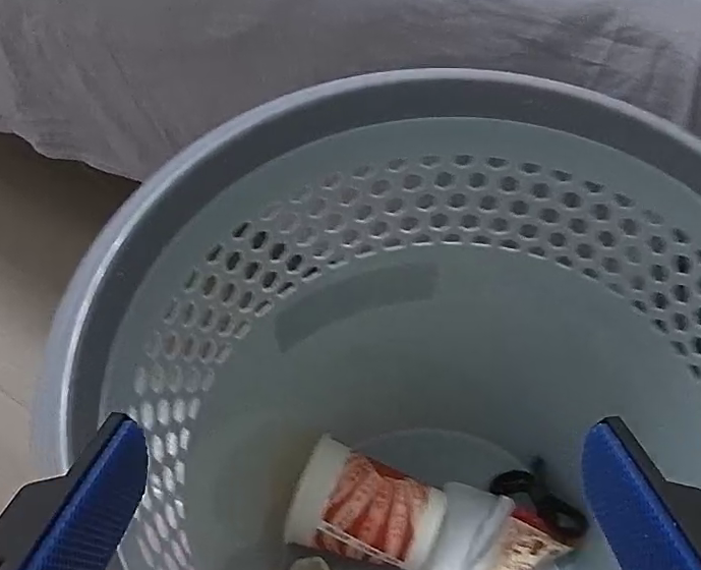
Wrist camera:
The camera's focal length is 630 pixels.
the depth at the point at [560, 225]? 10.8 inches
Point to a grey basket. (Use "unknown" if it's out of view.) [203, 287]
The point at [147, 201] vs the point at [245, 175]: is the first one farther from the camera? No
